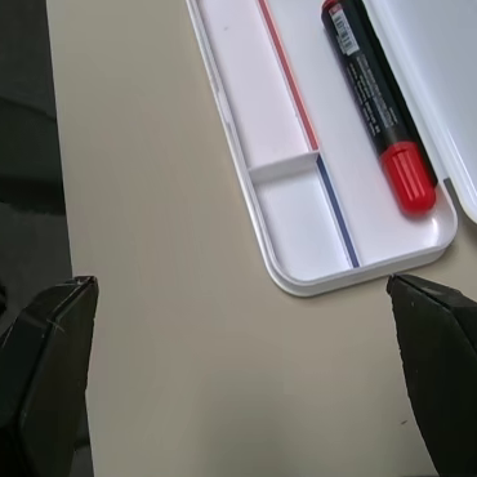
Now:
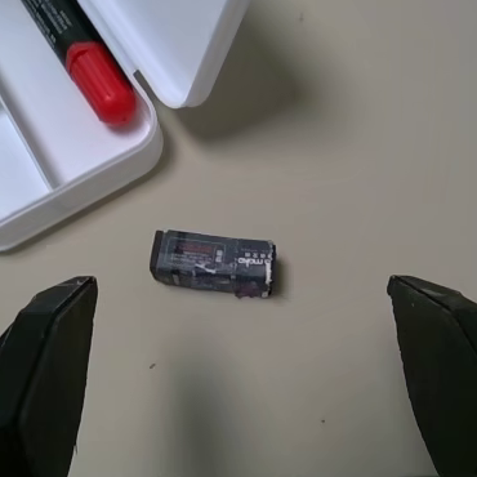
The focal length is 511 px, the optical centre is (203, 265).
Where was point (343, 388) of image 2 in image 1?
out of view
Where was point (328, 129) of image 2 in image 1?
out of view
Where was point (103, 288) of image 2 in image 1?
[377, 350]
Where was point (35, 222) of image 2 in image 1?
[334, 283]
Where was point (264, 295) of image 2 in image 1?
out of view
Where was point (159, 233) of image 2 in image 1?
hidden
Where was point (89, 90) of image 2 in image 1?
[400, 183]
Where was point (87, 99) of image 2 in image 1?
[394, 189]
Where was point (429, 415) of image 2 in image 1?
on the gripper
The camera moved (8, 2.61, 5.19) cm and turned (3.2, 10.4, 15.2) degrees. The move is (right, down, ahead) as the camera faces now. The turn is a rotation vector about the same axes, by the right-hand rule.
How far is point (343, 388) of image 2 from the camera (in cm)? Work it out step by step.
Match in image 1: out of view, so can't triangulate
Estimated depth ≈ 16.8 cm
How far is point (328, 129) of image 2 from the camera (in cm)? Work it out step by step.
Match in image 1: out of view, so can't triangulate
Estimated depth ≈ 20.3 cm
